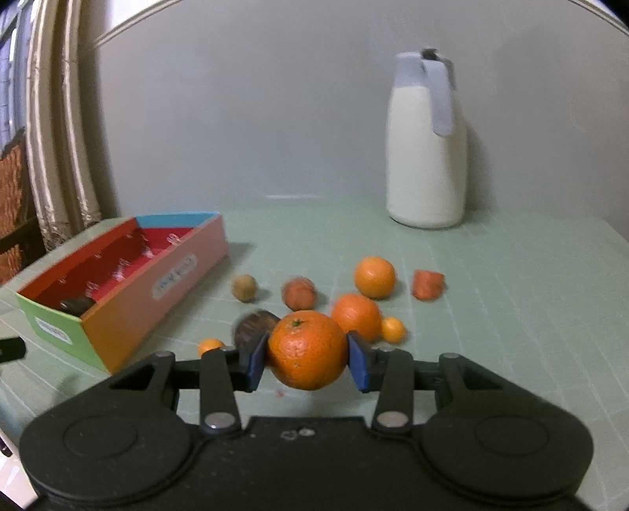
> What's the difference between how far pixel column 441, row 207 is and how far pixel column 159, row 328 is from the camera?
A) 138 millimeters B) 236 millimeters
A
> What's the difference between how far pixel column 286, row 83 is and how far pixel column 400, row 454 is from the camera?
A) 429 millimeters B) 253 millimeters
A
> What's the difference between how far pixel column 215, row 41 is and how far pixel column 506, row 70 is from the camera?
A) 46 millimeters B) 100 millimeters
B
> Estimate the real-world distance between pixel column 506, row 70 and pixel column 441, row 207.
A) 639 millimeters B) 330 millimeters
B
> What is the distance between the camera and pixel column 474, row 164?
A) 456 millimeters B) 144 millimeters C) 811 millimeters D) 256 millimeters
A
> Next, the distance between pixel column 400, row 454 and pixel column 474, row 164.
A) 806 millimeters B) 1177 millimeters C) 378 millimeters D) 552 millimeters
D
> Please determine how far apart pixel column 159, row 328 and pixel column 286, row 83 are.
A) 994 millimeters B) 108 millimeters C) 227 millimeters D) 474 millimeters
D
